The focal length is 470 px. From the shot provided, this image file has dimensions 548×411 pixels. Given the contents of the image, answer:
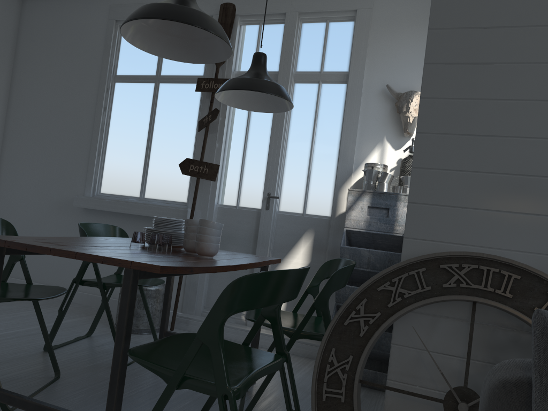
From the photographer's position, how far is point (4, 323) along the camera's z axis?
4.19 meters

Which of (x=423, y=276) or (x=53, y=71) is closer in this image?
(x=423, y=276)

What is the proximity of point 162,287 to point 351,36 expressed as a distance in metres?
3.03

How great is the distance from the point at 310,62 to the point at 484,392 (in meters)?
3.91

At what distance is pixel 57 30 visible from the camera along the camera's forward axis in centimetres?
584

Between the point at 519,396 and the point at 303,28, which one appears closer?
the point at 519,396

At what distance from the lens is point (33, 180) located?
19.1ft

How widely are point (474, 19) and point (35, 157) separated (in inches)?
213

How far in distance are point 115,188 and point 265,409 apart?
3.40 m

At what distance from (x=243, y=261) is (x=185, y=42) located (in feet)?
4.78

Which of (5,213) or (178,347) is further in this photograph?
(5,213)

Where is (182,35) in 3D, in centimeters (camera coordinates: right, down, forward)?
(-58, -113, 300)

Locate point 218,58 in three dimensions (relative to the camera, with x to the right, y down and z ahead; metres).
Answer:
(-0.35, -0.99, 3.01)

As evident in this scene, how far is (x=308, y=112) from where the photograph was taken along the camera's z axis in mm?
4716

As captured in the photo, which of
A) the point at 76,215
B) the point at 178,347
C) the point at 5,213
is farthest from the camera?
the point at 5,213

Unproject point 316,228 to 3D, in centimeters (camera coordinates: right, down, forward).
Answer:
(41, 14, 459)

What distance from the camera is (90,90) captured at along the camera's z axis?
560 cm

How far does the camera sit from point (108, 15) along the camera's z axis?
5585 mm

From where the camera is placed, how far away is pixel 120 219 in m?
5.33

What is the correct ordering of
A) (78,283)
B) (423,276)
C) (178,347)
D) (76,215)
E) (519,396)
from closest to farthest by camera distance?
(519,396), (423,276), (178,347), (78,283), (76,215)

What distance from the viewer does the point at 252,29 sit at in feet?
16.4

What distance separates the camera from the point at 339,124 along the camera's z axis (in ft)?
15.1

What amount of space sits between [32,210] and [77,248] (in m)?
4.06
